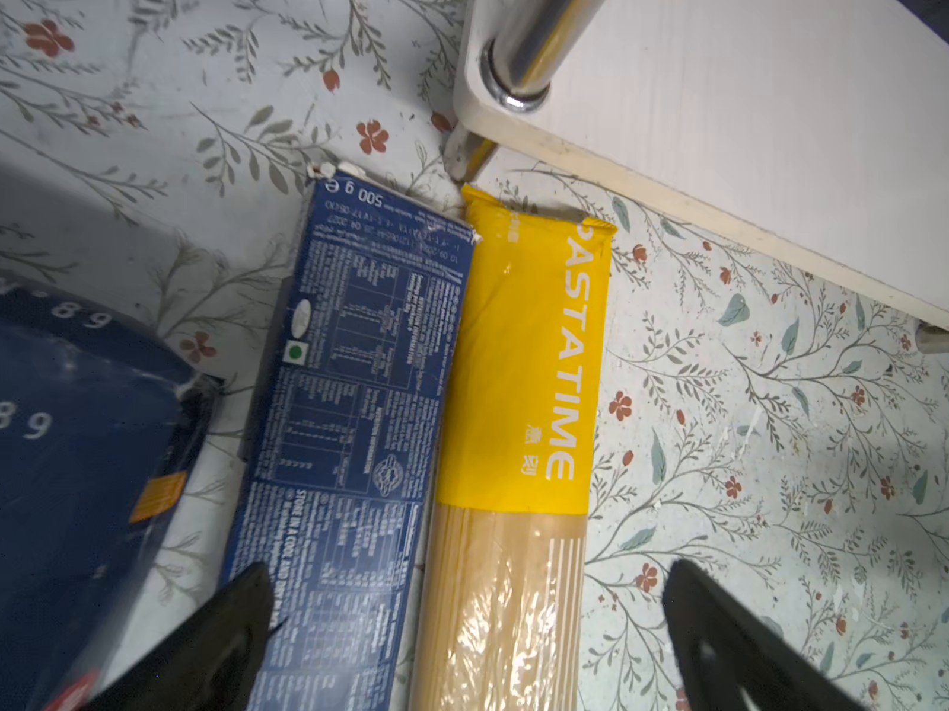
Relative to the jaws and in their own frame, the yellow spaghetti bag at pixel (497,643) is 13 millimetres right, 98 millimetres down and 41 millimetres forward.
